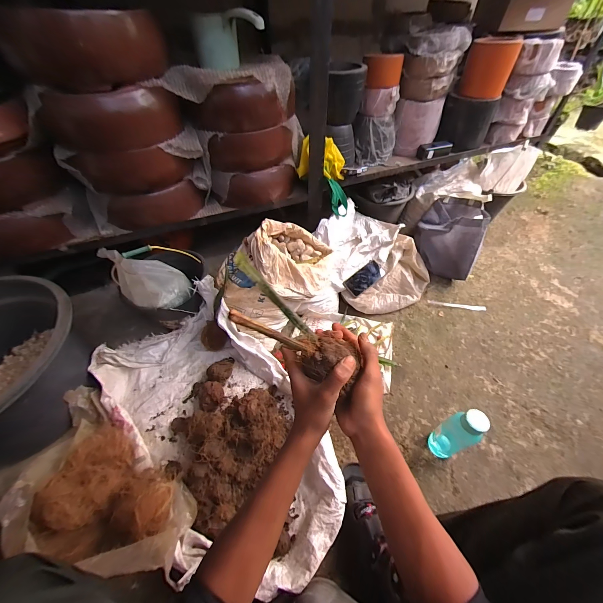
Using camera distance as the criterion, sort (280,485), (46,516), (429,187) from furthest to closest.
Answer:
1. (429,187)
2. (46,516)
3. (280,485)

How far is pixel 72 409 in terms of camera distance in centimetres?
67.5

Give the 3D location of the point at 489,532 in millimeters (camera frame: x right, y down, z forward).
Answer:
(275, 338, 396)

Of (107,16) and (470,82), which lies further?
(470,82)

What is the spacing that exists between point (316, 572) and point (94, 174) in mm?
1096

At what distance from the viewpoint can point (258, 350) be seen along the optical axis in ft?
2.76

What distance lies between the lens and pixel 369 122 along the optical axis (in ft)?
3.38

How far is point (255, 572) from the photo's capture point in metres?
0.32

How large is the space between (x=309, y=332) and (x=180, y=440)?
1.912 feet

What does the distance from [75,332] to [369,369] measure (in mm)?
820

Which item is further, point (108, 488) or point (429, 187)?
point (429, 187)

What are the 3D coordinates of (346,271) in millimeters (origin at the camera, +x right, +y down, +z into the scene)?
(166, -112, 1001)

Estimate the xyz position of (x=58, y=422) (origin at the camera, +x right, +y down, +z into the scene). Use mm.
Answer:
(-618, 306, 687)

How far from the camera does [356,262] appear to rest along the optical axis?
102.2cm

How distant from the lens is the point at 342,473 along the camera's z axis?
0.65 m

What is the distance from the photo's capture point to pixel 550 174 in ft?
5.31

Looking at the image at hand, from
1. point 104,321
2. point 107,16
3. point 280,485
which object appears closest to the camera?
point 280,485

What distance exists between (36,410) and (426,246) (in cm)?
127.5

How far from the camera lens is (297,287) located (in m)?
0.83

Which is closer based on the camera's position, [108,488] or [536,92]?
[108,488]

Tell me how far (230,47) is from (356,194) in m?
0.66

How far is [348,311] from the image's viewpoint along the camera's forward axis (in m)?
0.99

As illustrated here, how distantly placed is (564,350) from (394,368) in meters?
0.57
